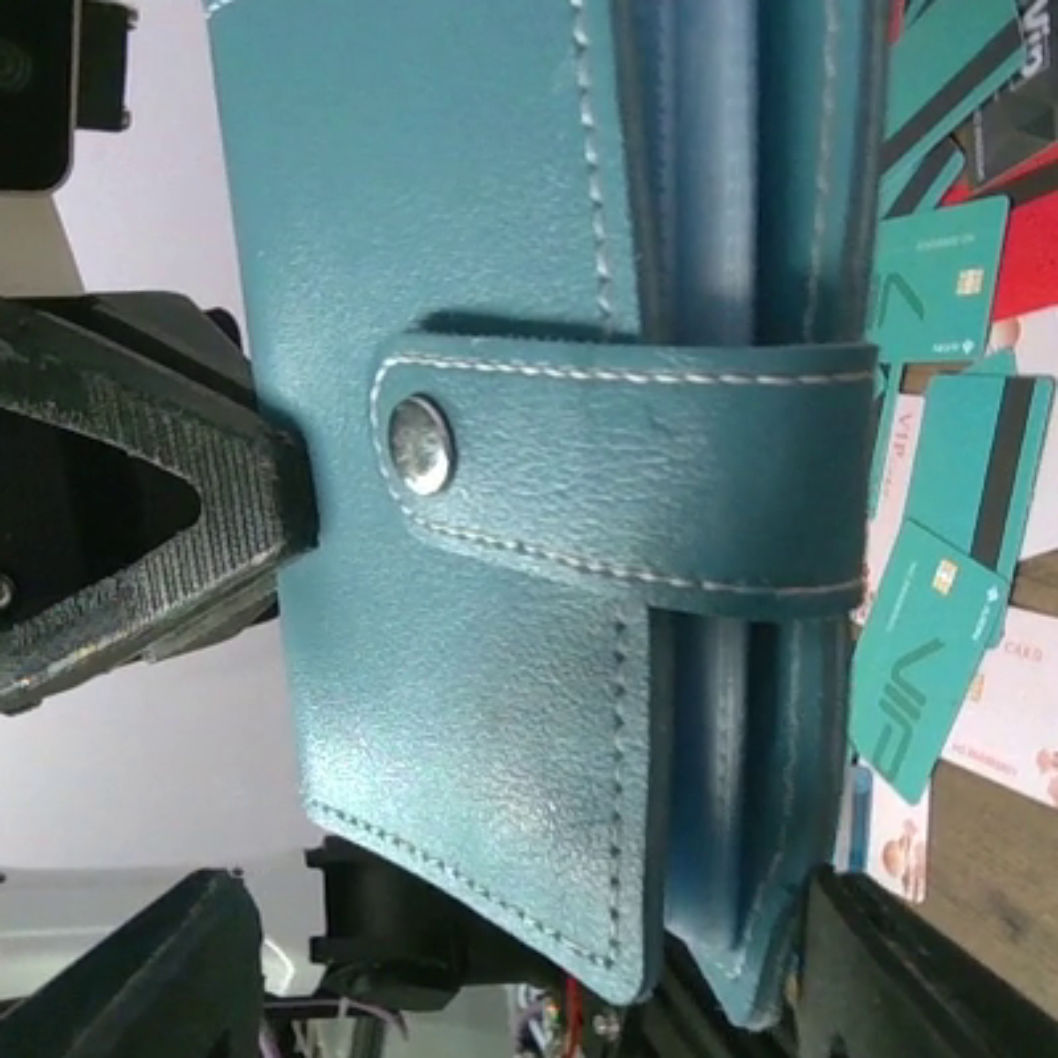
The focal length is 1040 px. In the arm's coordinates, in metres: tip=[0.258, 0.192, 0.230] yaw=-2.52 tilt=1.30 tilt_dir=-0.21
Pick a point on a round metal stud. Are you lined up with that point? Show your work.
Round metal stud: at (427, 443)
Spot straight below the gripper: (583, 928)
Gap right in the picture ≈ 0.009 m, ignoring height (the point only appears left of the landing spot because of the viewpoint)
Gap up in the picture ≈ 0.043 m
Picture right, in the arm's axes = (cos(yaw), sin(yaw)) = (cos(-2.52), sin(-2.52)) = (-0.813, -0.582)
Picture up, in the arm's axes = (-sin(yaw), cos(yaw)) = (0.582, -0.813)
Move = gap right × picture right + gap up × picture up = 0.009 × (-0.813, -0.582) + 0.043 × (0.582, -0.813) = (0.018, -0.040) m
New position = tip + move = (0.258, 0.192) + (0.018, -0.040) = (0.276, 0.152) m
Distance to move = √(0.018² + (-0.040)²) = 0.044 m
Lined up (within 0.02 m)? 0.044 ≥ 0.02, so no
